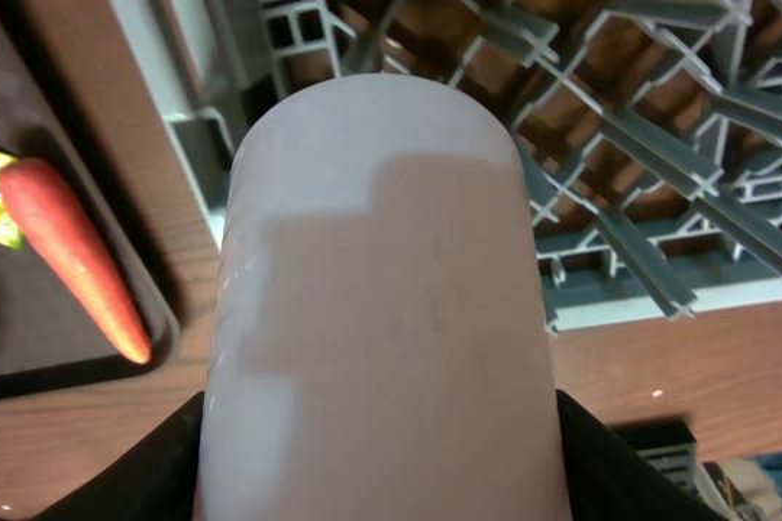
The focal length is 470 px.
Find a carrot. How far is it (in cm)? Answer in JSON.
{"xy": [39, 200], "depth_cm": 23.2}
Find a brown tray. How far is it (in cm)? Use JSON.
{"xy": [52, 353], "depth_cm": 31.9}
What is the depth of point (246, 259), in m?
0.080
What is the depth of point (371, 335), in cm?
6.9
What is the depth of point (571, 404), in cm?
9.2
